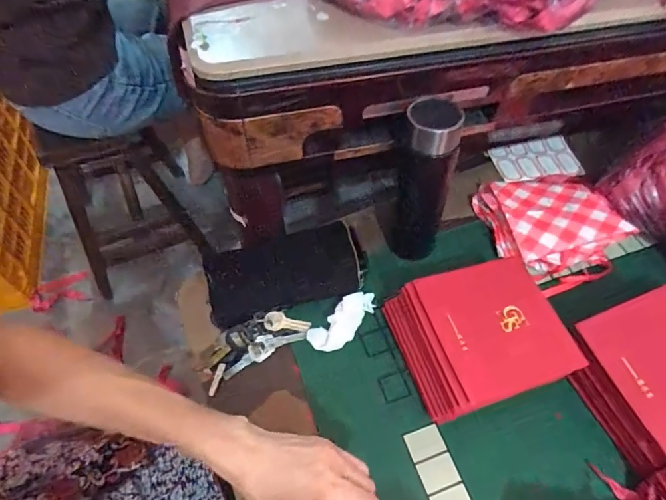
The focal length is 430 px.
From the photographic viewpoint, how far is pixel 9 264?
3.493ft

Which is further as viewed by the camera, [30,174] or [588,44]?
[30,174]

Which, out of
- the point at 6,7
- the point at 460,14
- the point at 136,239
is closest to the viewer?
the point at 460,14

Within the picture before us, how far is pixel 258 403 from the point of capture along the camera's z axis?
0.48 metres

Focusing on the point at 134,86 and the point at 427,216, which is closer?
the point at 427,216

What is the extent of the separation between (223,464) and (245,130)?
303 mm

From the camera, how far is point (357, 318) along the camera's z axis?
0.52 m

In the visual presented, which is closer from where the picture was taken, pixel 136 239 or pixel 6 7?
pixel 6 7

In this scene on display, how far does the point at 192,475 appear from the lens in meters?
0.51

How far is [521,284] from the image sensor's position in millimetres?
475

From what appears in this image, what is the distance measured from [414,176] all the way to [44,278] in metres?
1.01

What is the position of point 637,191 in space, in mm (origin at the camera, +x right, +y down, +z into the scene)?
(400, -76, 559)

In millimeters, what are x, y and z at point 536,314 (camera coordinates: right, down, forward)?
(222, 71, 461)

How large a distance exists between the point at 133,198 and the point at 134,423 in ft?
3.54

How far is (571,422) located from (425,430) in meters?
0.16

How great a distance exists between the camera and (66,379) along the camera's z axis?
0.35 meters

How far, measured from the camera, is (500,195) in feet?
1.99

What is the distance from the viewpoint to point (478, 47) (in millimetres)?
428

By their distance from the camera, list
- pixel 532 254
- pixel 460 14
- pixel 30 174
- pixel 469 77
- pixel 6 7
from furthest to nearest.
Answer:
pixel 30 174 > pixel 6 7 > pixel 532 254 > pixel 469 77 > pixel 460 14

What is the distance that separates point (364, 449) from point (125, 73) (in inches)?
26.63

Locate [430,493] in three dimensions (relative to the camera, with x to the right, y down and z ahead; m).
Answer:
(0.100, 0.248, 0.430)

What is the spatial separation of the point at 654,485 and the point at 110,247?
1.08 m

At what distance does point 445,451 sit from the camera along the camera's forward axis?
450mm
